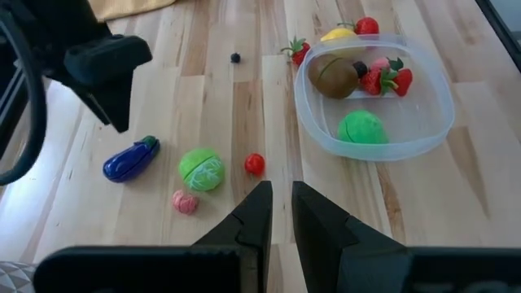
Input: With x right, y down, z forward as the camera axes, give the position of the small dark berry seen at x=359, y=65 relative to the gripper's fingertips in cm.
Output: [11.9, -13.0, 24.2]
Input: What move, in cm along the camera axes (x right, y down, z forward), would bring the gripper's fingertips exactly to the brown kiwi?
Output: [7.8, -11.7, 22.8]
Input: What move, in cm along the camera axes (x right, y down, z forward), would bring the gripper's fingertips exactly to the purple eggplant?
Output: [-17.1, -0.1, 20.3]
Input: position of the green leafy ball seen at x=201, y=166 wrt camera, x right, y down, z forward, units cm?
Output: [-6.8, 2.0, 29.2]
